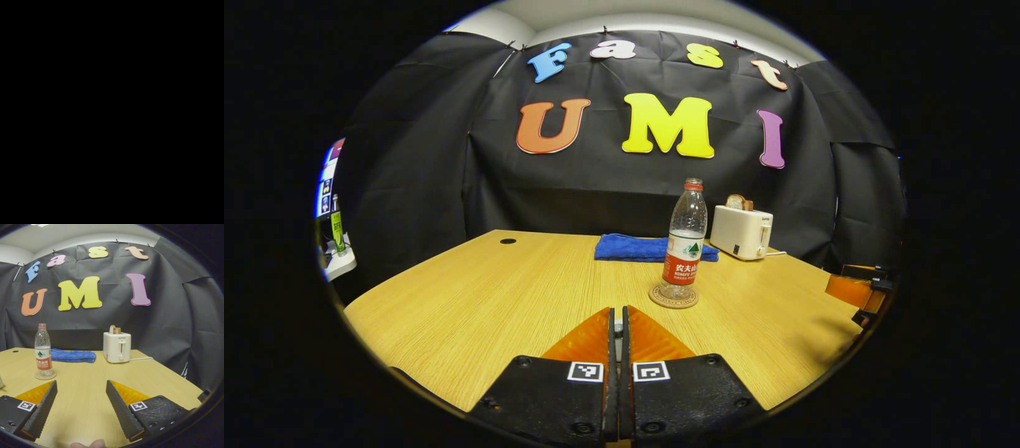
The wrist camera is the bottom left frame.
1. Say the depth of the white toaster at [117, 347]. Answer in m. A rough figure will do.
The white toaster at [117, 347] sits about 0.52 meters away.
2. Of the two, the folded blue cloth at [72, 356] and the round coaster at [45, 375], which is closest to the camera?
I'd say the round coaster.
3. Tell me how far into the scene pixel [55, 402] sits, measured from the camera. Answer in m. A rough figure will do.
It's 0.18 meters away.
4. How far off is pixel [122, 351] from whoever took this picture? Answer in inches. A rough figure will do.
About 21 inches.
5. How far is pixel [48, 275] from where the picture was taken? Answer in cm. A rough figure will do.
73 centimeters or so.
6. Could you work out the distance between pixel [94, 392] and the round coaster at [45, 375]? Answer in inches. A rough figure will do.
Best guess: 9 inches.
